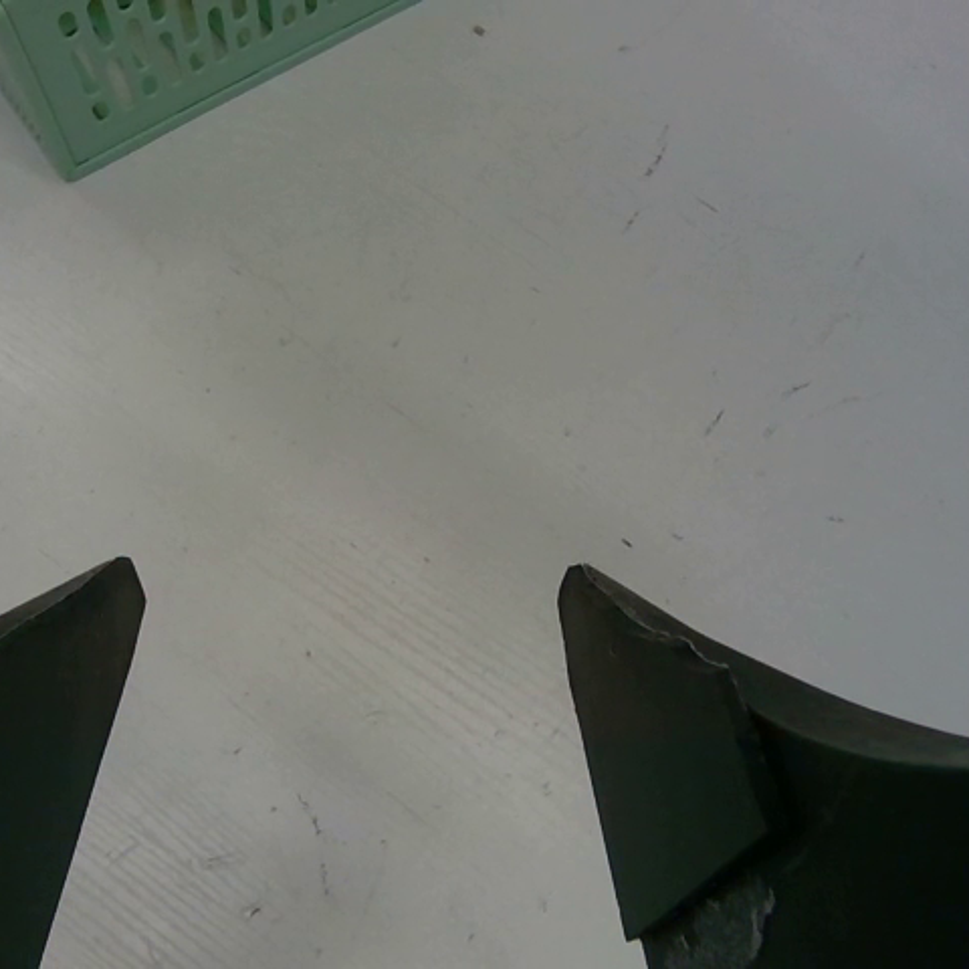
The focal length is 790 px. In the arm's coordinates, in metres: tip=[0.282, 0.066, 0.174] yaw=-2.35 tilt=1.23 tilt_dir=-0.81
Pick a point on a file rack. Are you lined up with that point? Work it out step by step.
File rack: pixel (182, 51)
Spot straight below the gripper: (335, 679)
Error right in the image ≈ -0.073 m
Error up in the image ≈ 0.262 m
Image right, in the arm's axes = (cos(yaw), sin(yaw)) = (cos(-2.35), sin(-2.35)) = (-0.703, -0.711)
Image up, in the arm's axes = (-sin(yaw), cos(yaw)) = (0.711, -0.703)
Move = error right * image right + error up * image up = -0.073 * (-0.703, -0.711) + 0.262 * (0.711, -0.703) = (0.238, -0.132) m
Goal = tip + move = (0.282, 0.066) + (0.238, -0.132) = (0.520, -0.066) m
Distance to move = sqrt(0.238^2 + (-0.132)^2) = 0.272 m
Lined up (within 0.02 m)? 0.272 >= 0.02, so no
